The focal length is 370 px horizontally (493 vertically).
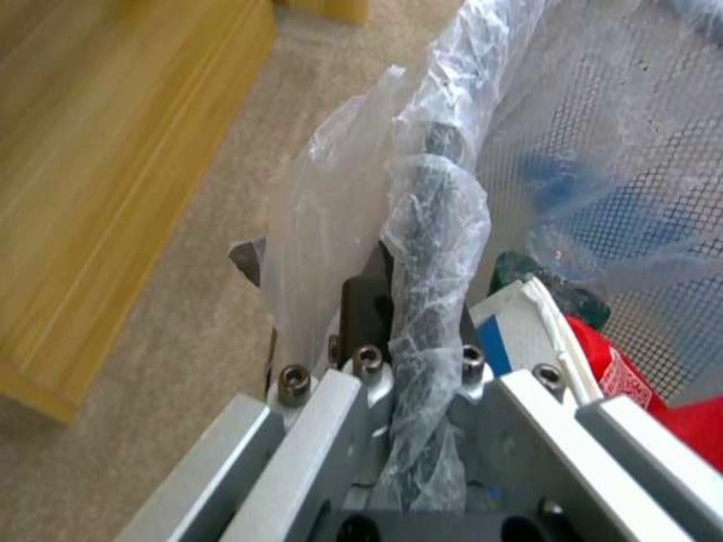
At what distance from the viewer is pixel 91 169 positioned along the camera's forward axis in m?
0.435

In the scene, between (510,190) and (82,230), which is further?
(82,230)

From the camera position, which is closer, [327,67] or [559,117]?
[559,117]

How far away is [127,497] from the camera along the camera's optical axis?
1.221ft

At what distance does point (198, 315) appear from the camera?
45.5 centimetres

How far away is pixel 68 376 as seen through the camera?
385 millimetres

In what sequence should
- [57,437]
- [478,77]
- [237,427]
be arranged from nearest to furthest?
[237,427] → [478,77] → [57,437]

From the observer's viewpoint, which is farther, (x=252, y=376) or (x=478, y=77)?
(x=252, y=376)

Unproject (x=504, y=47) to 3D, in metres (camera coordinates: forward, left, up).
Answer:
(0.125, -0.049, 0.059)

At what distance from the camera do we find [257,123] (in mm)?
588

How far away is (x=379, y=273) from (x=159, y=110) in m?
0.477

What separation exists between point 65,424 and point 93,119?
283mm

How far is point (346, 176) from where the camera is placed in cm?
15.2

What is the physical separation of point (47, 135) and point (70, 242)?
0.457 feet

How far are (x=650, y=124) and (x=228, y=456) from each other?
21.1cm

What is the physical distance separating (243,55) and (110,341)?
37.8 centimetres

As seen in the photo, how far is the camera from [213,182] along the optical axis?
0.538m

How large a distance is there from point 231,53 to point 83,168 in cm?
24.3

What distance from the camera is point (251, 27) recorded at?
596 mm

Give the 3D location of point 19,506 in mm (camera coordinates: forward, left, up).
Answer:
(365, 343, -175)

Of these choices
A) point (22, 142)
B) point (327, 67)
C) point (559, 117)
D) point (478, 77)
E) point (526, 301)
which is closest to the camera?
point (478, 77)

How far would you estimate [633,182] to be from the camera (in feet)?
0.605

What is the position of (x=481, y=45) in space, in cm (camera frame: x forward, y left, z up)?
(12.0, -4.0, 5.7)
